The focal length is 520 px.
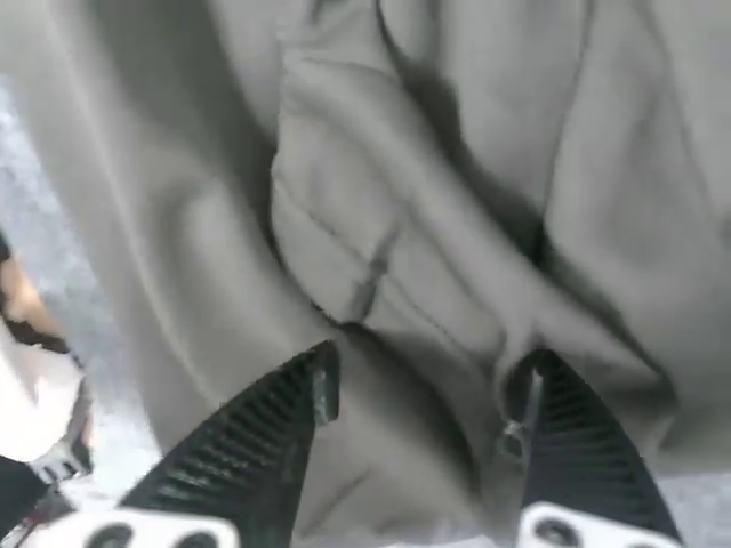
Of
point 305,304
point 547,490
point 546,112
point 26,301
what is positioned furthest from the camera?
point 26,301

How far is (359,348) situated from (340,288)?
1.8 cm

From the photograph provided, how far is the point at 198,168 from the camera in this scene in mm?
133

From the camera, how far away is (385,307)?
13.9 cm

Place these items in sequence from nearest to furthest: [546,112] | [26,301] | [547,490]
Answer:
[547,490] → [546,112] → [26,301]

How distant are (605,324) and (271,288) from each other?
84mm

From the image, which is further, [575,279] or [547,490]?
[575,279]

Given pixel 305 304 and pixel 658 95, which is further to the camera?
pixel 305 304

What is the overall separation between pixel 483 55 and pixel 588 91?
0.021 m

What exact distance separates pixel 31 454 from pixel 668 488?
241mm

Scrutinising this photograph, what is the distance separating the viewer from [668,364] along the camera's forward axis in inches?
4.62

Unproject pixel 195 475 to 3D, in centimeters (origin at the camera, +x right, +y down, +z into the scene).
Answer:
(-2.7, 3.4, 8.7)

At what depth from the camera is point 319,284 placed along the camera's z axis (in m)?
0.140

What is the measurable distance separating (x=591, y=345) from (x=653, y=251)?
24mm

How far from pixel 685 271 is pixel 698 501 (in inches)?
3.40

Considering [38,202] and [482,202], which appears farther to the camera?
[38,202]

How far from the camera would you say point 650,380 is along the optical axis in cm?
11.8

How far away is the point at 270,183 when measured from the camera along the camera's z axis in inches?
5.47

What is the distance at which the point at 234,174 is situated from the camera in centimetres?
13.5

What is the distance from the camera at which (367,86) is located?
11.2 centimetres

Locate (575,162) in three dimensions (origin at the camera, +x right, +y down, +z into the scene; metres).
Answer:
(0.043, -0.021, 0.103)

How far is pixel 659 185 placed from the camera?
0.102 metres

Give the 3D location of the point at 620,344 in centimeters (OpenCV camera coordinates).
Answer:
(5.7, 1.6, 11.4)
